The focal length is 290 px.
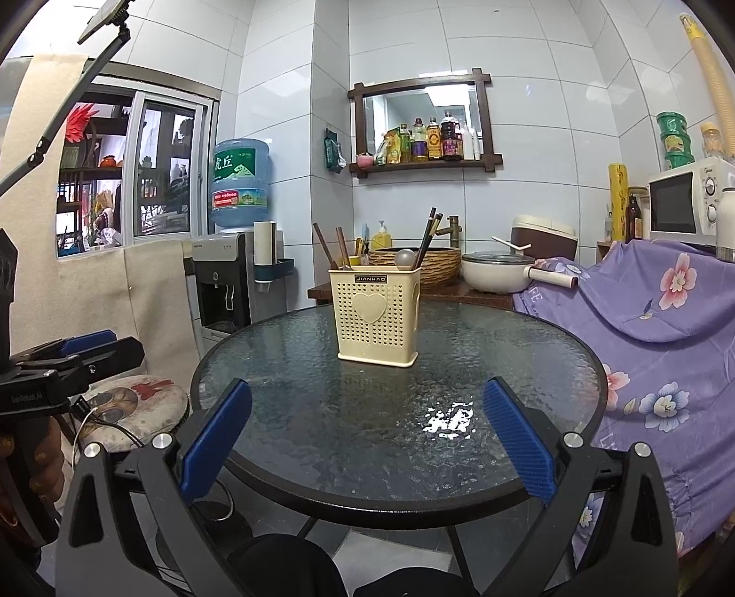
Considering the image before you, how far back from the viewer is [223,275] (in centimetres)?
106.8

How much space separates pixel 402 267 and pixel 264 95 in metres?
1.325

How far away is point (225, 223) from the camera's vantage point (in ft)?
3.609

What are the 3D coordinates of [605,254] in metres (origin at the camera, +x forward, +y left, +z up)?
(1.013, -1.125, 0.204)

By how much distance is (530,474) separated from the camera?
0.215ft

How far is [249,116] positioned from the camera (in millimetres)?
1205

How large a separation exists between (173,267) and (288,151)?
0.729 m

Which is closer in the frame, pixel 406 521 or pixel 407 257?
pixel 406 521

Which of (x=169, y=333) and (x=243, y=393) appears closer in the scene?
(x=243, y=393)

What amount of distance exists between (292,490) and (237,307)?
100.2cm

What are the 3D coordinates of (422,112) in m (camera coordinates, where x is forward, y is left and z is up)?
(1.272, -0.292, 0.976)

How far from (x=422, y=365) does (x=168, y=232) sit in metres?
1.238

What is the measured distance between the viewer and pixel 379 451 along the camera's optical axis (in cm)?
27.0

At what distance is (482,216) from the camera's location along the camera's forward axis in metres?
1.288

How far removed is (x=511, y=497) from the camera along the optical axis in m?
0.185

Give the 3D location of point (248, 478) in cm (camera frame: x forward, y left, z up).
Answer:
(22.6, 11.7, -17.7)

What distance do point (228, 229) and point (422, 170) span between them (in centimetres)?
97.2

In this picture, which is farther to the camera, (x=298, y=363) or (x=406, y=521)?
(x=298, y=363)

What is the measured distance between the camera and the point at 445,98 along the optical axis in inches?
47.46

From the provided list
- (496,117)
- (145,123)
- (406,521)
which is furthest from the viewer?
(496,117)

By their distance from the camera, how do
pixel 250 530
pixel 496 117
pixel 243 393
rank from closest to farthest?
pixel 243 393
pixel 250 530
pixel 496 117

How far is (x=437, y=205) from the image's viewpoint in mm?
1362

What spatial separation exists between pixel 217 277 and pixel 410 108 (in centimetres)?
127.2
